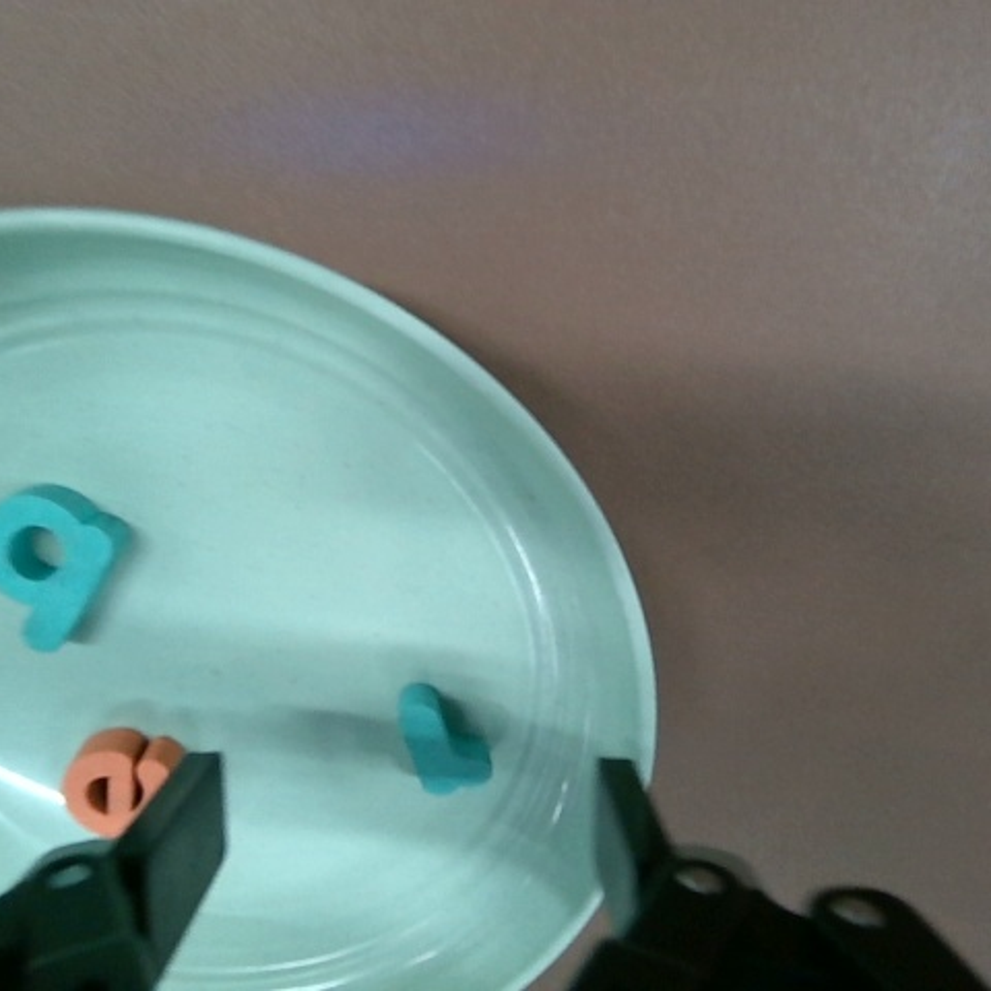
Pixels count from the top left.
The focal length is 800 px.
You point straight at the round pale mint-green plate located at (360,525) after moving 1.1 cm to the left and 5.4 cm up.
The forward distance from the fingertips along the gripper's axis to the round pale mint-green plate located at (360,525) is 0.5 cm.
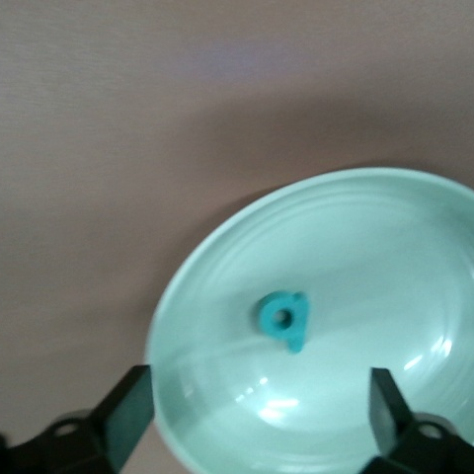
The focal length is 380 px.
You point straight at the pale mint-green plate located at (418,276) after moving 7.8 cm to the right and 3.5 cm up.
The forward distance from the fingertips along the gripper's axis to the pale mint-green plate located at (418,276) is 3.9 cm.
